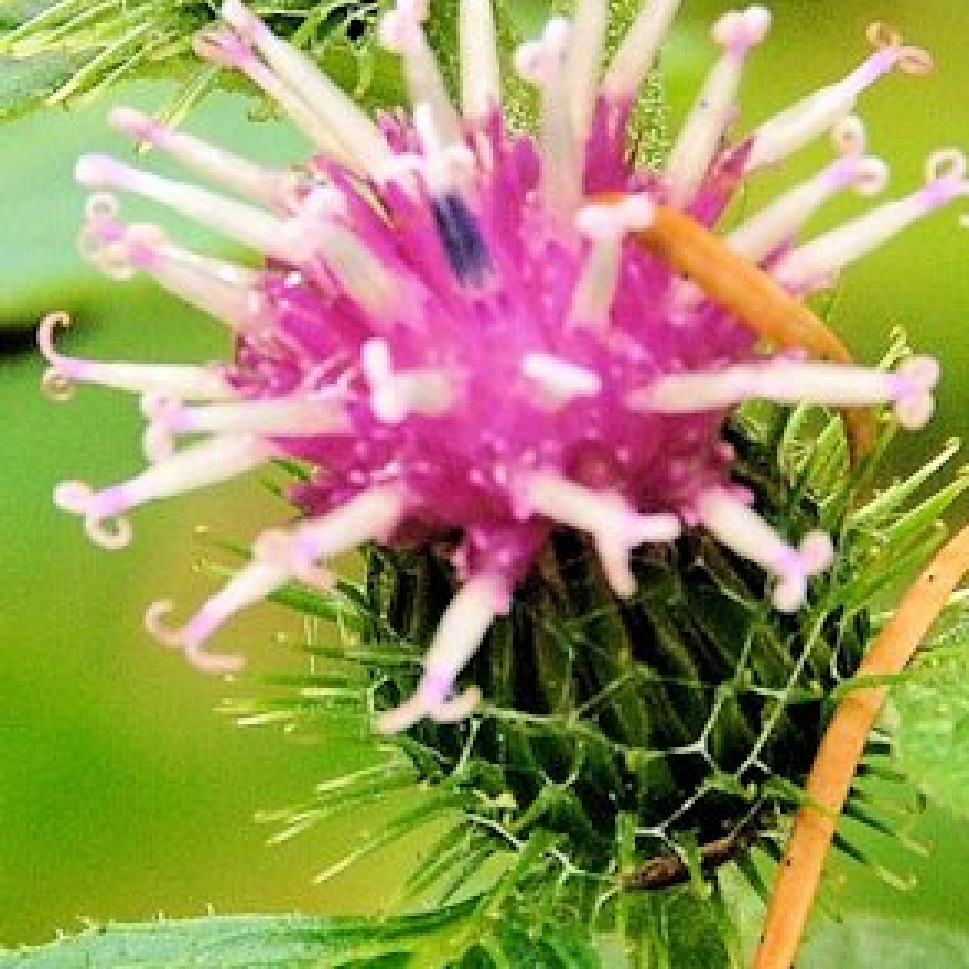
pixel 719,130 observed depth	13 centimetres
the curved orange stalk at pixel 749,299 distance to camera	12 centimetres
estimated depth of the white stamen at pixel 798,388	12 centimetres
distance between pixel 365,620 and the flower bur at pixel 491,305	1 centimetre
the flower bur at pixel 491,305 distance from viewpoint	12 centimetres
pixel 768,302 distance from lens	12 centimetres
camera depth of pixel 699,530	12 centimetres
